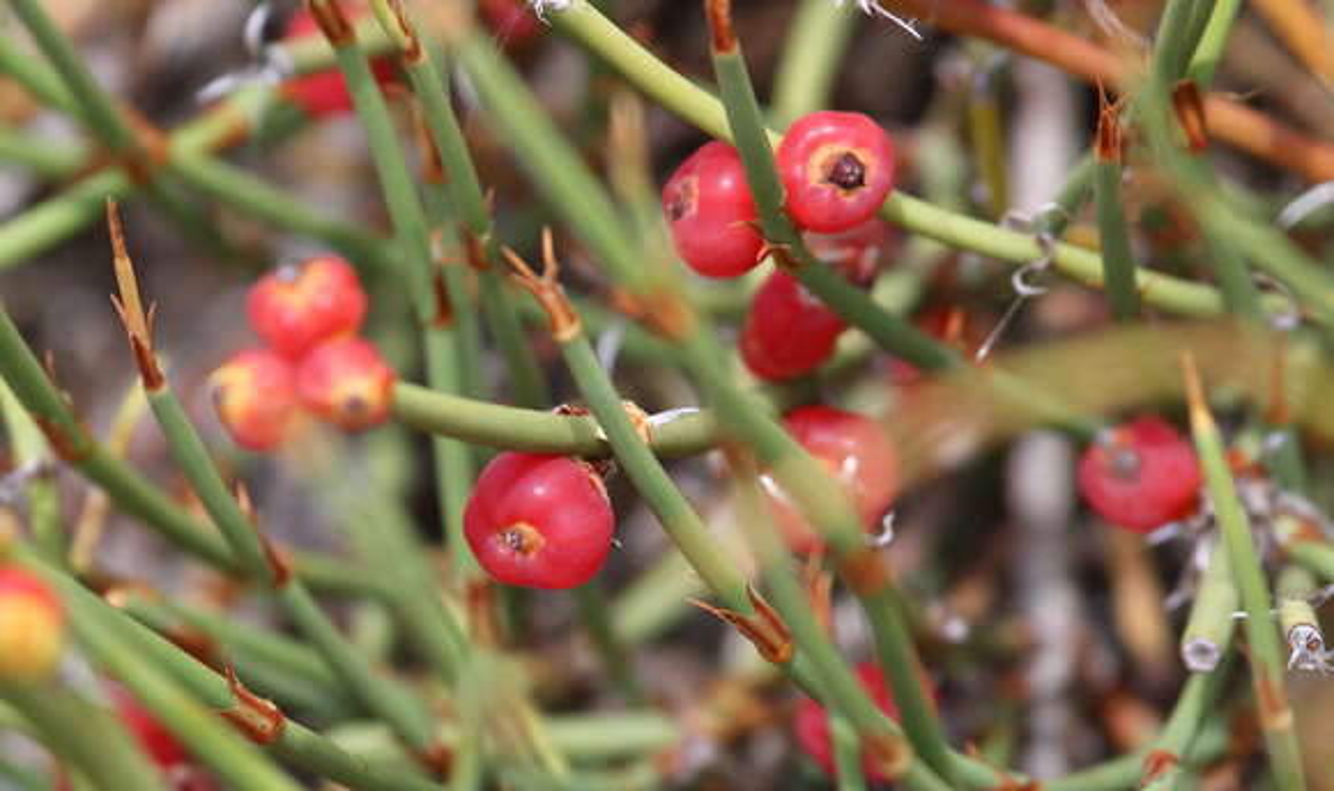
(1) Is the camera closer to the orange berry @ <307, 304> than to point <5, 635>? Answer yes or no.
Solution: No
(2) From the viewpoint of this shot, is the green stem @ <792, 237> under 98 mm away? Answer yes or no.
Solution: No
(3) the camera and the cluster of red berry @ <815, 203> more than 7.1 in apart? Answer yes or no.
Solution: No
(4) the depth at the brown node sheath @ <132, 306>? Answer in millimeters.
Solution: 115 mm
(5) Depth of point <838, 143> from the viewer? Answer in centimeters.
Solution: 11.9 cm
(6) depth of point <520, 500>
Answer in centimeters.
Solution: 11.8 cm
